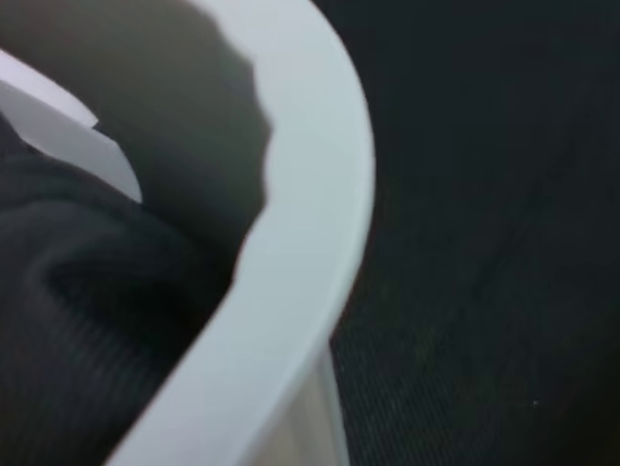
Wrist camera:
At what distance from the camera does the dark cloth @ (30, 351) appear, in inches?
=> About 4.5 inches.
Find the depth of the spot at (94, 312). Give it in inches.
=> Close to 4.7 inches.
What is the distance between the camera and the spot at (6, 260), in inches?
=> It's 4.8 inches away.
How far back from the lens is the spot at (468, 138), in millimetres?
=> It's 396 millimetres away.
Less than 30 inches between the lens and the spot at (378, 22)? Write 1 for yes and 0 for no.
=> 1
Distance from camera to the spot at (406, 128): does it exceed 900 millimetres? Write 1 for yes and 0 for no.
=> 0
